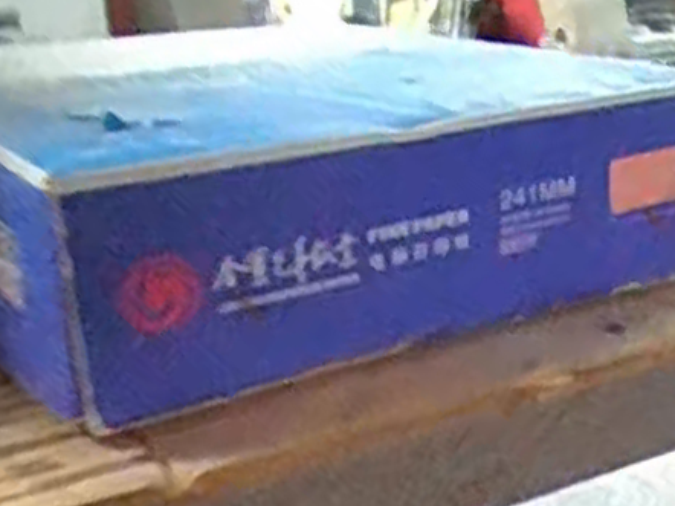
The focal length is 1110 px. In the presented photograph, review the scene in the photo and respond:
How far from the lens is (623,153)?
40.5 centimetres

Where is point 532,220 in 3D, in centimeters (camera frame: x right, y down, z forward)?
(6.9, -1.1, 39.0)

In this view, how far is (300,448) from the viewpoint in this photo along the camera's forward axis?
328 millimetres

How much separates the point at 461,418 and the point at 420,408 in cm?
1.5

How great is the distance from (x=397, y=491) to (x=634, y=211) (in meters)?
0.144

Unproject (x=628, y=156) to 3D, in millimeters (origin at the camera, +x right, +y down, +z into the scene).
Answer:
(107, -35, 406)

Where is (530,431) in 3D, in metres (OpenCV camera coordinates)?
(0.064, 0.059, 0.363)

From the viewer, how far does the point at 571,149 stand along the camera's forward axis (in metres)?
0.393

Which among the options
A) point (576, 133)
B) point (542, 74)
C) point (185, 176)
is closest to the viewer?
point (185, 176)

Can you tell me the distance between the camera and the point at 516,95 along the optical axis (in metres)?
0.428

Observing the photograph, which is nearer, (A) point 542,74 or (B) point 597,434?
(B) point 597,434

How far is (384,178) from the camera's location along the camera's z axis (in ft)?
1.162

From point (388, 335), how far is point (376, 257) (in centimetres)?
3.1

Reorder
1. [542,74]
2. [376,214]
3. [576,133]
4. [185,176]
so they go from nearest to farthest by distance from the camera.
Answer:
1. [185,176]
2. [376,214]
3. [576,133]
4. [542,74]

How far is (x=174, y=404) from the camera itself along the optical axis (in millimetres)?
336

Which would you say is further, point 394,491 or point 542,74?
point 542,74

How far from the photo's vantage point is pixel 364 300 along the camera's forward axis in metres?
0.364

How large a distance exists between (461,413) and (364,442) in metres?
0.035

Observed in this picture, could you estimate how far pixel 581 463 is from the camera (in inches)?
15.09

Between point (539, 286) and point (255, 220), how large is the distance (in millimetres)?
119

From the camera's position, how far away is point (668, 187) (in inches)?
16.55

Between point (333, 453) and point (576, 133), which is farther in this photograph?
point (576, 133)

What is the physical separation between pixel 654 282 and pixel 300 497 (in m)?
0.173
